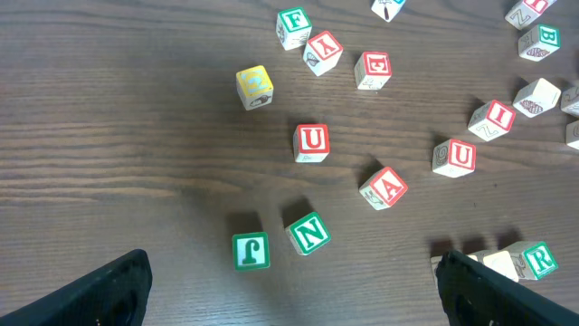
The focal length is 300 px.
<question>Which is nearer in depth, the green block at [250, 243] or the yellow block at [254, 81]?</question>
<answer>The green block.</answer>
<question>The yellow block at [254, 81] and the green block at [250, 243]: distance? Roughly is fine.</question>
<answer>Approx. 16 centimetres.</answer>
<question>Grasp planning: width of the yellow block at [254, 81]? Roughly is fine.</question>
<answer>Approx. 3 centimetres.</answer>
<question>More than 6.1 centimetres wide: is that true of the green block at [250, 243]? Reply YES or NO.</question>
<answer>NO.</answer>
